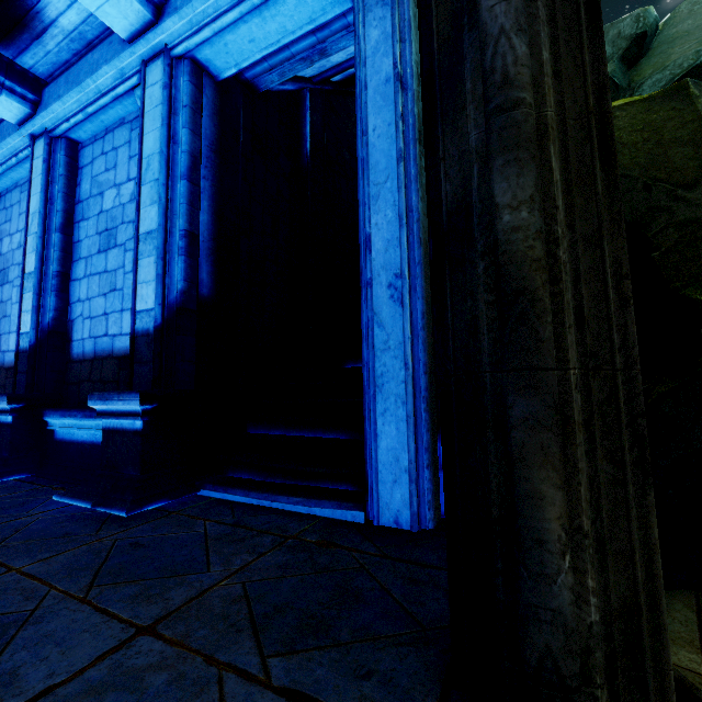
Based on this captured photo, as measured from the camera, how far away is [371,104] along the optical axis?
11.3 feet

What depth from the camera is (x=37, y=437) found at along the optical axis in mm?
5449

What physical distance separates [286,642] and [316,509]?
1.68 m

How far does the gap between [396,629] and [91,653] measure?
4.68 ft

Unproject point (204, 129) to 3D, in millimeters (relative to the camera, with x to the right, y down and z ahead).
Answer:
(-1960, -2959, 4699)

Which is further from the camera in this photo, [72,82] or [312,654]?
[72,82]

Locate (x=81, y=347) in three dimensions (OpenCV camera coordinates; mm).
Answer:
(-4273, -61, 5570)

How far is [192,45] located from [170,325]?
3.53 meters

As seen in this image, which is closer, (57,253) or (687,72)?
(57,253)

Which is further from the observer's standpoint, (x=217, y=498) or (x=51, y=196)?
(x=51, y=196)

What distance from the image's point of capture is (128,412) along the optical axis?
3.87m

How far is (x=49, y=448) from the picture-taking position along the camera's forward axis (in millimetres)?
5395

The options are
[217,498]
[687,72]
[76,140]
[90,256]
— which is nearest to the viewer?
[217,498]

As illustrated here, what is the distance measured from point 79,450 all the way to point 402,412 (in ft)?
15.9

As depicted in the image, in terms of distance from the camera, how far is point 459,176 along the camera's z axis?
1.50m

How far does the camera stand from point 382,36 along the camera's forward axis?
345 cm

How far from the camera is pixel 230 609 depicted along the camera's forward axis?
1.92 meters

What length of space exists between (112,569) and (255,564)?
3.14 feet

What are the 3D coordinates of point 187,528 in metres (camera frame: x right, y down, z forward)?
(-1.44, 1.55, 3.08)

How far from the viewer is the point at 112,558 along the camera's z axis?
254 cm

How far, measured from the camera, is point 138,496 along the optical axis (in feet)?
11.8

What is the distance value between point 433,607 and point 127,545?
2.36m

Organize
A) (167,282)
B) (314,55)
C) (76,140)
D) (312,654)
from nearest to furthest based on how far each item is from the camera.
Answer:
(312,654) → (167,282) → (314,55) → (76,140)
